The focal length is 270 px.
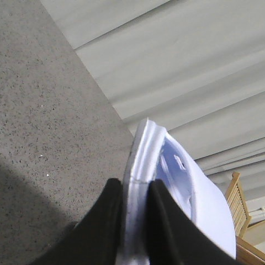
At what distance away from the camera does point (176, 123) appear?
0.85 m

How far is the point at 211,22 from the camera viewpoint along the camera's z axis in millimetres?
601

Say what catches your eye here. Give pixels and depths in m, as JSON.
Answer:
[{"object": "raised slipper", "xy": [190, 199], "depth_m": 0.146}, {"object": "wooden chair", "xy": [237, 201], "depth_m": 1.230}]

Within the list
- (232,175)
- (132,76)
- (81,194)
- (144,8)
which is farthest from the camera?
(232,175)

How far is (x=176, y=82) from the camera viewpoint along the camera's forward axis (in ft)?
2.36

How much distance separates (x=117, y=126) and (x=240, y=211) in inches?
35.66

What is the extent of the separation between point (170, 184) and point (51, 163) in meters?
0.26

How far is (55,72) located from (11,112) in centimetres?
16.8

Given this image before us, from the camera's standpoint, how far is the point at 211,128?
92.0 cm

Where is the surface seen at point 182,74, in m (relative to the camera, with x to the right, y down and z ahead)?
(0.130, -0.150, 0.701)

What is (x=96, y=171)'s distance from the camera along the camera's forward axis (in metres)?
0.52

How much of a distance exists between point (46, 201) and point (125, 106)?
0.45m

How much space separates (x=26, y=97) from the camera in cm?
38.1

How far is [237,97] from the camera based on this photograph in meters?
0.81

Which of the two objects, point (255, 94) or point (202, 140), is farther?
point (202, 140)

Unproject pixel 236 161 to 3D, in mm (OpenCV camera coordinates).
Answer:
(425, 118, 1118)

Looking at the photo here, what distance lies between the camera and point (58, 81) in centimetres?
49.1

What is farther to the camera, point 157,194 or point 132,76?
point 132,76
